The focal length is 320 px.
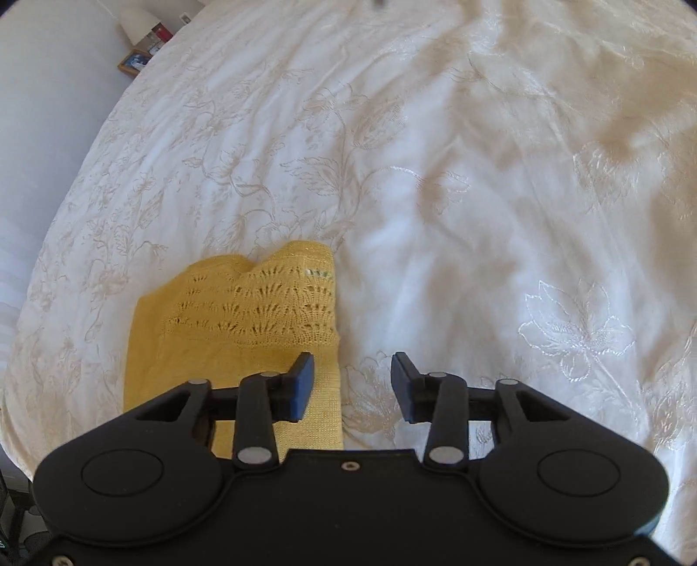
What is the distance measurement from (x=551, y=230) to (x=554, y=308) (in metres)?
0.048

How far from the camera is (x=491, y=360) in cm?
15.3

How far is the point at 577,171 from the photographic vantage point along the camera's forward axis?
6.43 inches

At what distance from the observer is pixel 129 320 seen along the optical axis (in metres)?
0.300

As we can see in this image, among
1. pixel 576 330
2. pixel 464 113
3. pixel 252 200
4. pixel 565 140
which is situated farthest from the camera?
pixel 252 200

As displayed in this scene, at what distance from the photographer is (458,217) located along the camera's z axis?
0.189 meters

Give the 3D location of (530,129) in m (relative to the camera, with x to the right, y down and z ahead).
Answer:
(0.127, -0.114, 0.186)

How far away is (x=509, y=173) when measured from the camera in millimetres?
185

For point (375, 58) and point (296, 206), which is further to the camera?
point (375, 58)

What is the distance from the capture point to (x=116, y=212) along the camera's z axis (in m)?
0.403

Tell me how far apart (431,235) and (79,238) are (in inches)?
24.82

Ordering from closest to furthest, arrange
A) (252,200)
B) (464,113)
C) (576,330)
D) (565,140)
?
1. (576,330)
2. (565,140)
3. (464,113)
4. (252,200)

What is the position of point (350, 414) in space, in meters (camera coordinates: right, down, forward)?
(-0.002, 0.071, 0.174)

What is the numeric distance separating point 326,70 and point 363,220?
0.218 meters

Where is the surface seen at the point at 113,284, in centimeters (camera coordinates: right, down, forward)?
(-31.6, -0.5, 34.1)

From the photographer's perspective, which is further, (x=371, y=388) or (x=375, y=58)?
(x=375, y=58)

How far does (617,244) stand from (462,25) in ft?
0.962

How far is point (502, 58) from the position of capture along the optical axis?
0.708 feet

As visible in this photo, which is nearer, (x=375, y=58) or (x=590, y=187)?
(x=590, y=187)

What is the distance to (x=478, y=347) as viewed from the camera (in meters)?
0.159

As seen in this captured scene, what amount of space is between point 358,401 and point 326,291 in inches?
2.65

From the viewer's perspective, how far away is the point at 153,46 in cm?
107.1

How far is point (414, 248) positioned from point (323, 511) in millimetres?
168
